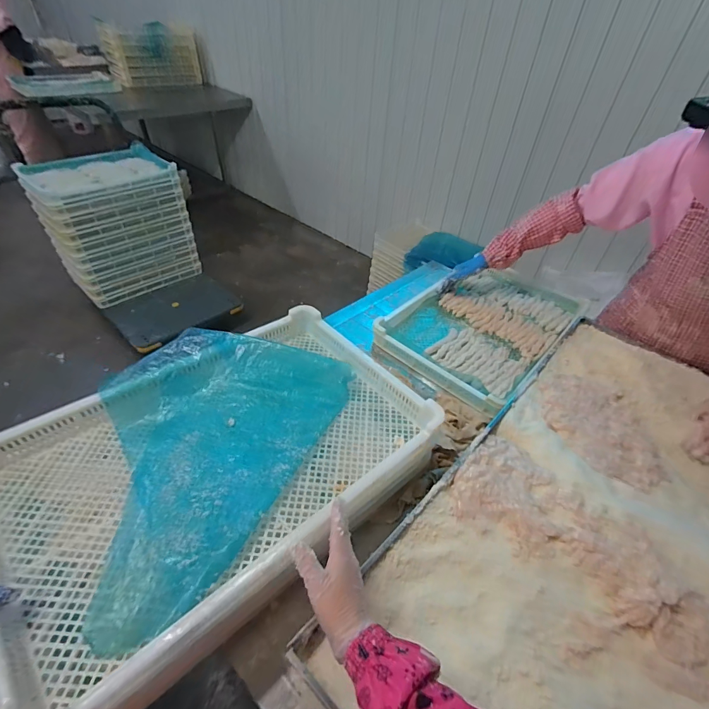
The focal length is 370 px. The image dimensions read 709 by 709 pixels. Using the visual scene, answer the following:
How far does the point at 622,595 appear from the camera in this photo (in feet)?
1.65

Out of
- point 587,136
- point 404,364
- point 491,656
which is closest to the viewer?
point 491,656

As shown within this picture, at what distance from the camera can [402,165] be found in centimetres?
258.3

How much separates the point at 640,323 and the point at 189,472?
43.59 inches

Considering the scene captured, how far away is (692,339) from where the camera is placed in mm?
870

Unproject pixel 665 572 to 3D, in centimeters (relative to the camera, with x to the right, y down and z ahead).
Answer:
(45.3, 31.8, 50.9)

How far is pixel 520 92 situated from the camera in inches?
74.86

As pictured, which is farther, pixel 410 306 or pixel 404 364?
pixel 410 306

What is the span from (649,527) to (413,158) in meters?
2.47

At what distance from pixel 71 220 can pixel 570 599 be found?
7.605 ft

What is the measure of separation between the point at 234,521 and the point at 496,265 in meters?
0.97

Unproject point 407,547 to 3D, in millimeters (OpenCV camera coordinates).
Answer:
(83, 298, 556)

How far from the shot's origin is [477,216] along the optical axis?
7.662 feet

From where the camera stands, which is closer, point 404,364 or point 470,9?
point 404,364

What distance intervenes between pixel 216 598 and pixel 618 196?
112.6 centimetres

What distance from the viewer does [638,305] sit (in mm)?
995

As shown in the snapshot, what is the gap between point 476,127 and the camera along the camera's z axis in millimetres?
2134

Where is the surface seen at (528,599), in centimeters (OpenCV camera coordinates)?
(25.3, 35.6, 51.3)

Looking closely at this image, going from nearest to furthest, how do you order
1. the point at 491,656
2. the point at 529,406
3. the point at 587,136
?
1. the point at 491,656
2. the point at 529,406
3. the point at 587,136

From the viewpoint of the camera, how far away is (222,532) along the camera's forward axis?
0.47 meters

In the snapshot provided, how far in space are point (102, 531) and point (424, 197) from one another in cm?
256.1

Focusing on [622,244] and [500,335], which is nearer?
[500,335]

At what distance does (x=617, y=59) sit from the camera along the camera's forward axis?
5.258ft
